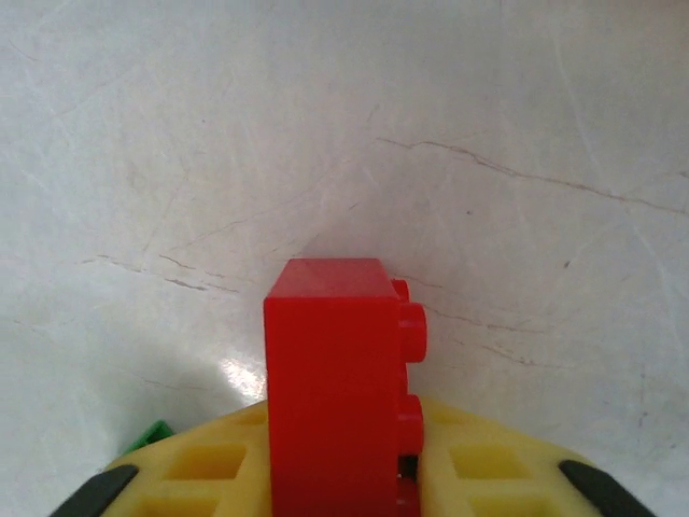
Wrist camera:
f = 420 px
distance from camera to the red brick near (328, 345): 2.4 inches.
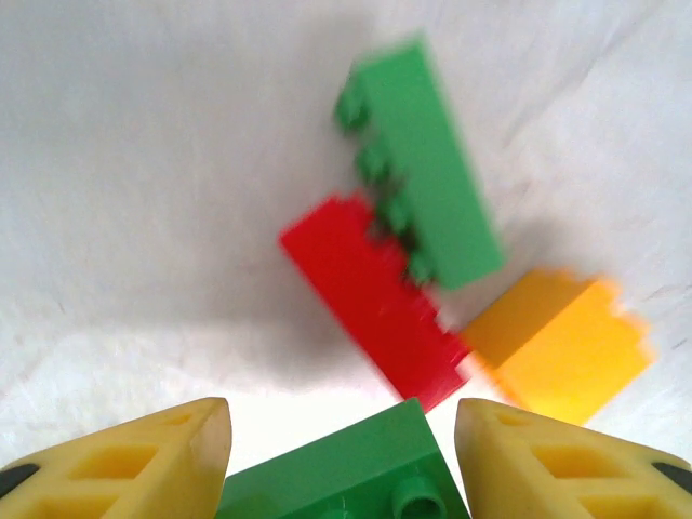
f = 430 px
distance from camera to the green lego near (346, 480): 3.1 inches.
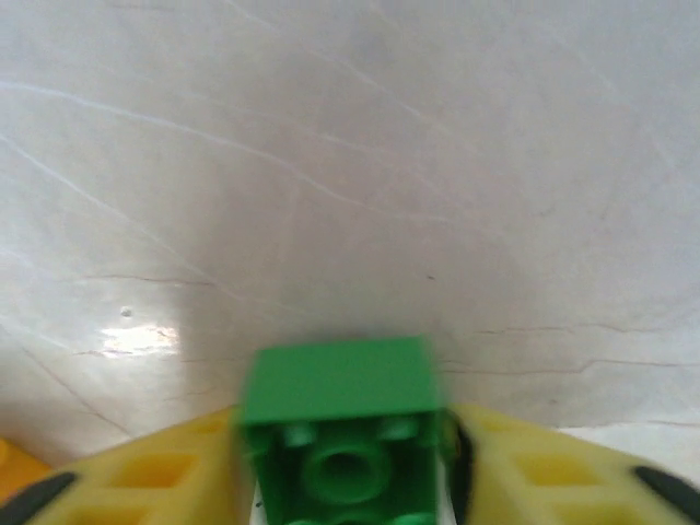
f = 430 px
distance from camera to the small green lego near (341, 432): 2.8 inches.
